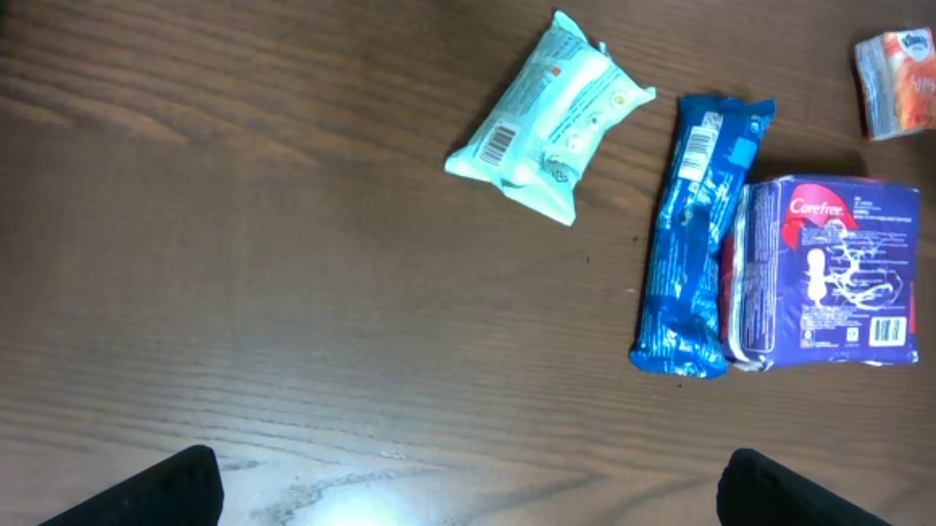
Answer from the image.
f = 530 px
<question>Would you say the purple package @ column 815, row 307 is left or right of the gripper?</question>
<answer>Right</answer>
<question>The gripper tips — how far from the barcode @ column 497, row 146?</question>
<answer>24.6 centimeters</answer>
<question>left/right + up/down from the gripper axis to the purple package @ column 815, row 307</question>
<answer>Right by 21.8 centimeters, down by 8.0 centimeters</answer>
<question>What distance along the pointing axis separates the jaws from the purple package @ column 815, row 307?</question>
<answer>21.8 centimeters</answer>
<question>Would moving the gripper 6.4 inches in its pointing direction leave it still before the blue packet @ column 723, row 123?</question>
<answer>Yes</answer>
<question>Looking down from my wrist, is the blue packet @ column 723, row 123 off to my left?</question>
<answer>No</answer>
